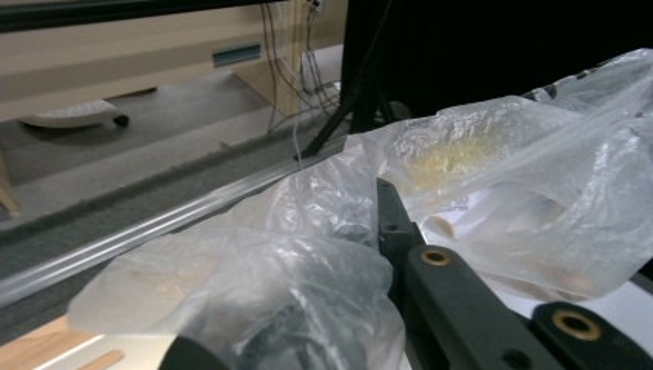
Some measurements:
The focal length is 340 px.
What's the distance to point (34, 247) from the camera position?
(A) 0.66 m (B) 1.06 m (C) 0.25 m (D) 0.41 m
Answer: B
Find the depth of point (211, 19).
(A) 1.20 m (B) 0.62 m (C) 2.34 m (D) 4.54 m
Answer: A
Tell me if point (117, 141) is nearer to the camera than 3.4 m.
(A) Yes (B) No
Answer: A
What depth would a depth sensor at the camera report for point (165, 110)?
(A) 2.41 m (B) 5.16 m (C) 1.64 m (D) 3.52 m
Answer: C
